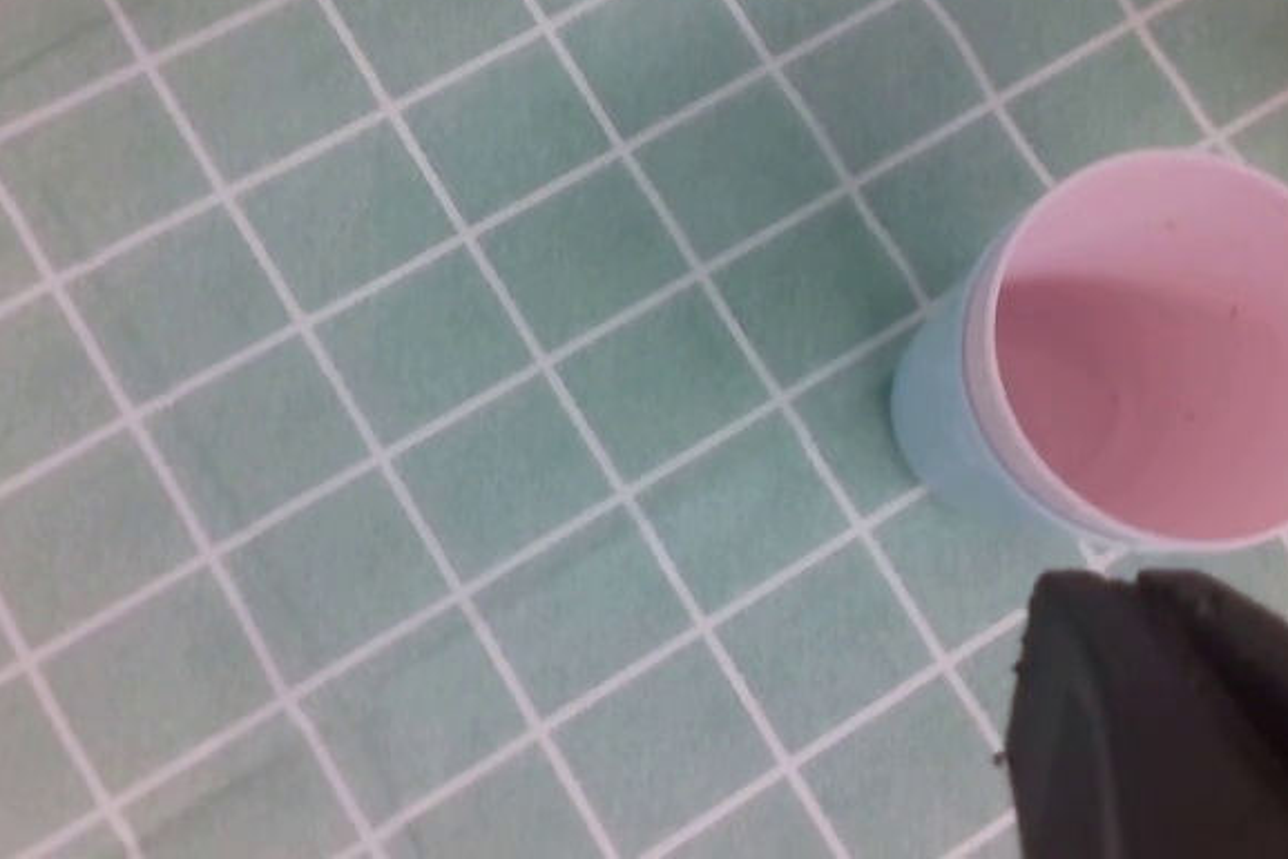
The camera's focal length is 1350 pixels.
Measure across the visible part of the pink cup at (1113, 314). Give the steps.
Physical size ≈ 7.0 cm
Opposite edges: (1113, 157), (1113, 543)
Size in the image = 543 - 157 = 386 px
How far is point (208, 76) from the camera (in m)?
0.33
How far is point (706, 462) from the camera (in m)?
0.32
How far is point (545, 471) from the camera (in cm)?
32.0
